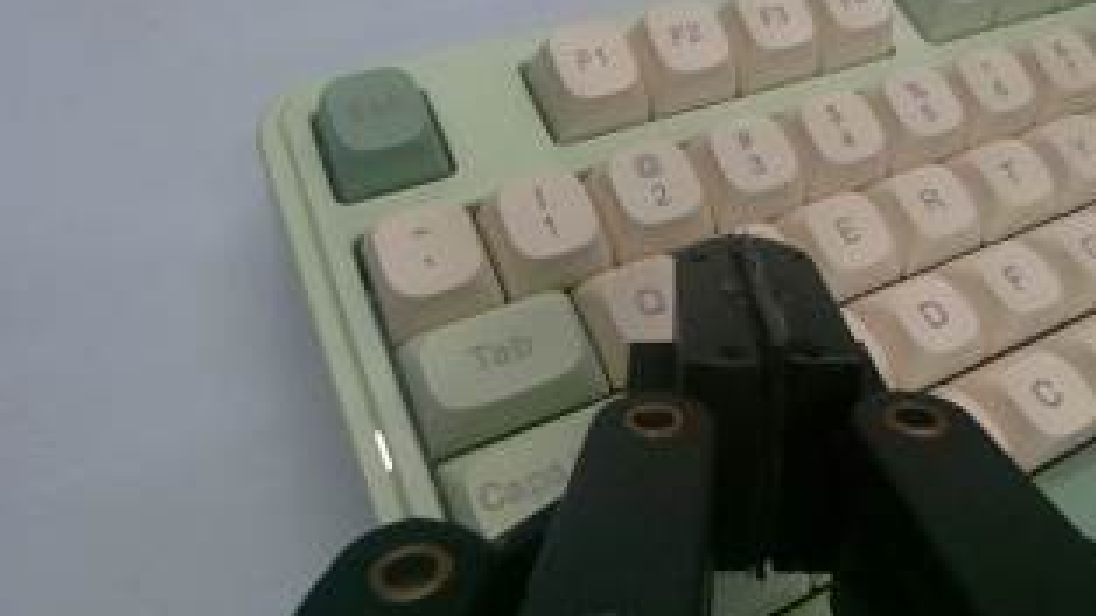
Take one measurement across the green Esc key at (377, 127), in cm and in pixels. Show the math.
Actual size ≈ 1.9 cm
Endpoints: (363, 74), (394, 189)
Size in pixels = √((394 − 363)² + (189 − 74)²) = 119 px
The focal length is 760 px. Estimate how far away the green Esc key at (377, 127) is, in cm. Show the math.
Distance from the camera = focal length × actual size ÷ size in pixels = 760 × 1.9 ÷ 119 = 12.1 cm
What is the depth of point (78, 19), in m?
0.175
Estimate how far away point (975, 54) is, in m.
0.151
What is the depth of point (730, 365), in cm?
7.6
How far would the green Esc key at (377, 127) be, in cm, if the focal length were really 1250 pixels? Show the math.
Distance from the camera = focal length × actual size ÷ size in pixels = 1250 × 1.9 ÷ 119 = 20.0 cm
